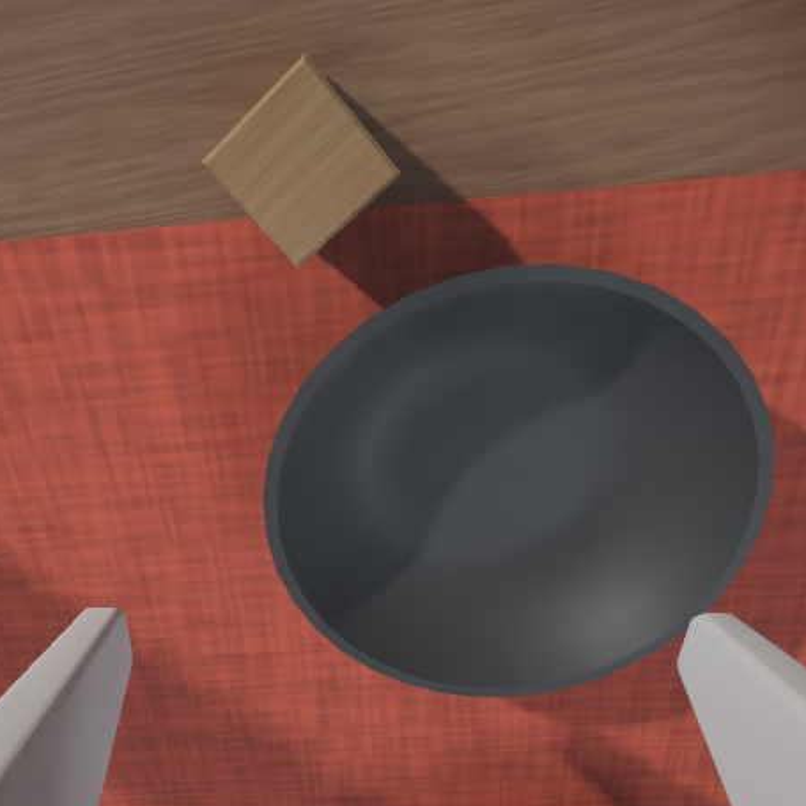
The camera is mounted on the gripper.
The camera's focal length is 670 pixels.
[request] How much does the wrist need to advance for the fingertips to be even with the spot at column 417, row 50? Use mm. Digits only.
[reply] 67
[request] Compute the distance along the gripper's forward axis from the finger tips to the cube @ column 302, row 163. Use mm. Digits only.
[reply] 41
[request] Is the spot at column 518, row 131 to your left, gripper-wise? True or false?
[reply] False
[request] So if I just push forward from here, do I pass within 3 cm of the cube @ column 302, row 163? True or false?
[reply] False
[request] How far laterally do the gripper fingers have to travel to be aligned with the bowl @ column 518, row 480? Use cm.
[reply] right 3.3
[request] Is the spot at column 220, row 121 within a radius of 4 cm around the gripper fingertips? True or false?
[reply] False
